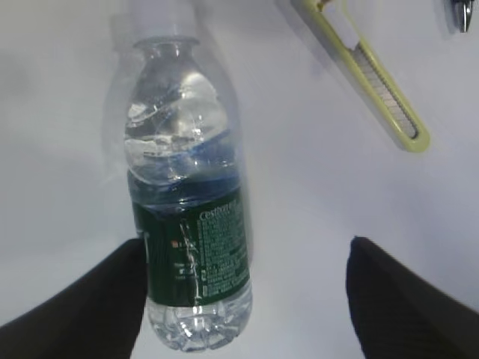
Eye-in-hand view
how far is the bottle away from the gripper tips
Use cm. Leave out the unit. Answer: 7.8
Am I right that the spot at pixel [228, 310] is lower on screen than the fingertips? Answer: yes
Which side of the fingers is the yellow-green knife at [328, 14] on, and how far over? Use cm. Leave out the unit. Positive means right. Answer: 4.5
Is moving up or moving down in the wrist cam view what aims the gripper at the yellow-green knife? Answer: up
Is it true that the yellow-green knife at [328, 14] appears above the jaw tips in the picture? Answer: yes
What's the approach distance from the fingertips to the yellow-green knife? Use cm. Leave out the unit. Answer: 12.0
